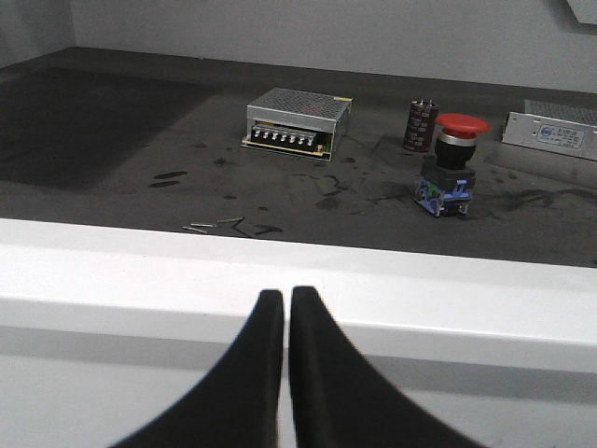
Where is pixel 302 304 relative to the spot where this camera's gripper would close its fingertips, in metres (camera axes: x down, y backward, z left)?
(-0.007, 0.016, -0.003)

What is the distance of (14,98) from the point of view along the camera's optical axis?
58.3cm

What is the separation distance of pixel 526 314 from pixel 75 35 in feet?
3.244

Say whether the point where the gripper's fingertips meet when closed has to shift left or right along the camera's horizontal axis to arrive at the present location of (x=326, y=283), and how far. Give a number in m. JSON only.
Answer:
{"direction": "right", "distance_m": 0.021}

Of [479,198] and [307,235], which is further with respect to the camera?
[479,198]

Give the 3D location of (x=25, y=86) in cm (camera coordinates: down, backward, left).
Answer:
(-16.2, -64.1, 35.9)

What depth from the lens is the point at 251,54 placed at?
3.127 ft

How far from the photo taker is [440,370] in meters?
0.242

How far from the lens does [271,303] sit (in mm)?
105

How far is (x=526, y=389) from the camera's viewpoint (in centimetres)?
24.4

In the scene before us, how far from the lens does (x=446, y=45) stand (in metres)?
0.929

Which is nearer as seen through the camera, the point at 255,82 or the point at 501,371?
the point at 501,371

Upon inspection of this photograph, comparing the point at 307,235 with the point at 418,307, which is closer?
the point at 418,307

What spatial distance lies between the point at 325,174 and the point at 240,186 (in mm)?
88

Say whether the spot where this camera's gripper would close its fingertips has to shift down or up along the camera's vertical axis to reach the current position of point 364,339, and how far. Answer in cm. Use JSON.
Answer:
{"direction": "down", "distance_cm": 3.7}

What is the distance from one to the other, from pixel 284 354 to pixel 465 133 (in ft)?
0.864

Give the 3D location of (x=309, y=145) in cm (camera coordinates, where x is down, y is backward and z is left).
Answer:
(-5.9, -46.6, -2.3)

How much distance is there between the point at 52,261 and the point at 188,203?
125 mm

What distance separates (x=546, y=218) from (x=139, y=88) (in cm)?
55.5

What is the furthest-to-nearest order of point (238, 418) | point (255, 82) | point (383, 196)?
point (255, 82) → point (383, 196) → point (238, 418)

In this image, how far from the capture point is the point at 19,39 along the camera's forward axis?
2.513ft

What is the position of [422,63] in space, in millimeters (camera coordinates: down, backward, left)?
(-288, -948, -277)

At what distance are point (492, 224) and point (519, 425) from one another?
0.156m

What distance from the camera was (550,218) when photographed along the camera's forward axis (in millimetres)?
387

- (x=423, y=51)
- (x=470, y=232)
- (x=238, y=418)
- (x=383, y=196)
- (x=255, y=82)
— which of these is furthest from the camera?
(x=423, y=51)

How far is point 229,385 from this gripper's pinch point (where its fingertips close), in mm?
47

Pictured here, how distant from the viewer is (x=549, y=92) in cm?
91.8
